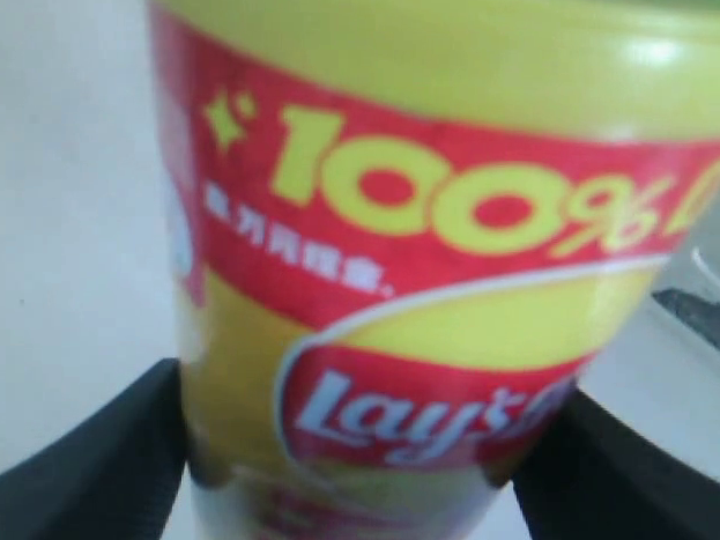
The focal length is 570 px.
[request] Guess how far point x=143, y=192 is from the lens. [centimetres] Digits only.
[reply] 34.2
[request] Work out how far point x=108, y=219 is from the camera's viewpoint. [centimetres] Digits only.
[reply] 34.1
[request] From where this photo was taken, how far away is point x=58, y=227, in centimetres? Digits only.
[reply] 34.1
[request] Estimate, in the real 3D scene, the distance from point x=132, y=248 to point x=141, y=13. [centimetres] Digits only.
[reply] 15.2
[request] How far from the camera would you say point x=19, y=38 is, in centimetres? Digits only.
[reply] 36.1
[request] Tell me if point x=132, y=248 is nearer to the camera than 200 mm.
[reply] No
